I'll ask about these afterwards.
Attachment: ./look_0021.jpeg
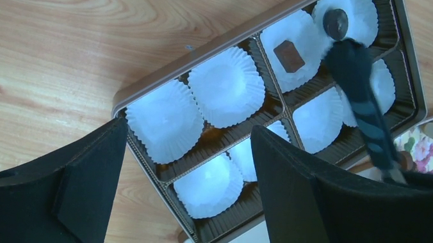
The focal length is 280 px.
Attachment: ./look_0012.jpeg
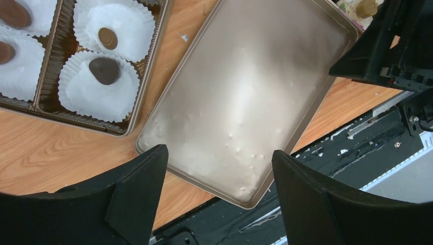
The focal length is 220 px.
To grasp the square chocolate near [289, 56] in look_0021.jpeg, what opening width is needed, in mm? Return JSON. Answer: {"value_mm": 23}
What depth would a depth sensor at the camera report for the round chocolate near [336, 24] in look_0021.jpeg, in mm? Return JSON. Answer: {"value_mm": 315}
